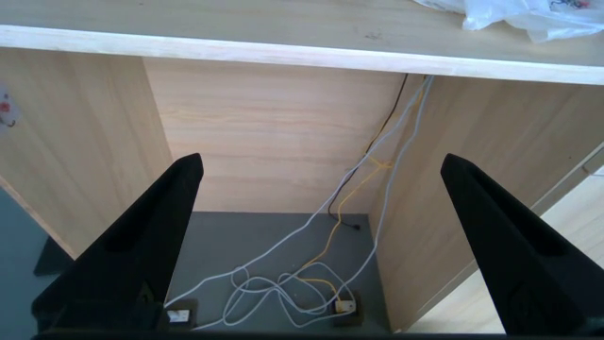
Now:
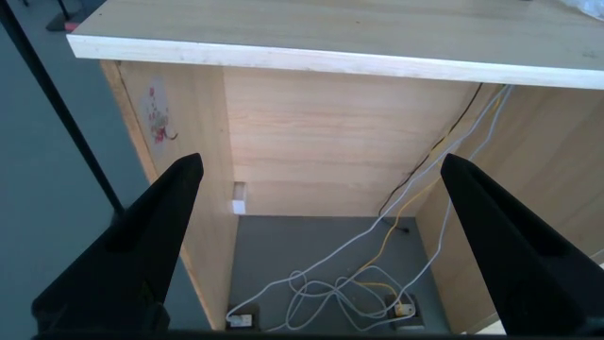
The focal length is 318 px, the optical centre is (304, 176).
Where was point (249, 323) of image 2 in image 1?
[186, 318]
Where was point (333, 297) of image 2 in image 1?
[274, 293]
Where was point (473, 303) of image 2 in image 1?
[406, 300]
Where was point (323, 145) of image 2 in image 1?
[259, 140]
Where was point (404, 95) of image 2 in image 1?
[330, 89]
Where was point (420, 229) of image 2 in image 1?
[371, 226]
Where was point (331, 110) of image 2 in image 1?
[260, 104]
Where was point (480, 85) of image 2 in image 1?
[405, 77]
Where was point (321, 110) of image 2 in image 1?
[249, 104]
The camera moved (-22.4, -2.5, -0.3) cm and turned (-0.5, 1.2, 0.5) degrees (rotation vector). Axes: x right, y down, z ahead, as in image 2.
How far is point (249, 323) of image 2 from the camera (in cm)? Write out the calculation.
In image 1: (186, 318)
Lens distortion: small
Corrected for the turn = (186, 318) rotated by (0.5, -1.2, -0.5) degrees = (180, 317)
Disparity in x = 180 - 249 = -69 px
Pixels from centre = 180 - 304 = -124 px
Depth = (focal length × move right - pixels from centre × move ahead) / disparity = (318 × (-22.4) - (-124) × (-0.3)) / (-69) = (-7123.2 - 37.2) / (-69) = -7160.4 / (-69) = 103.8 cm
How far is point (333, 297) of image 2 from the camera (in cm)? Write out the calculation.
In image 1: (274, 293)
Lens distortion: small
Corrected for the turn = (274, 293) rotated by (0.5, -1.2, -0.5) degrees = (268, 290)
Disparity in x = 268 - 333 = -65 px
Pixels from centre = 268 - 304 = -36 px
Depth = (focal length × move right - pixels from centre × move ahead) / disparity = (318 × (-22.4) - (-36) × (-0.3)) / (-65) = (-7123.2 - 10.8) / (-65) = -7134 / (-65) = 109.8 cm
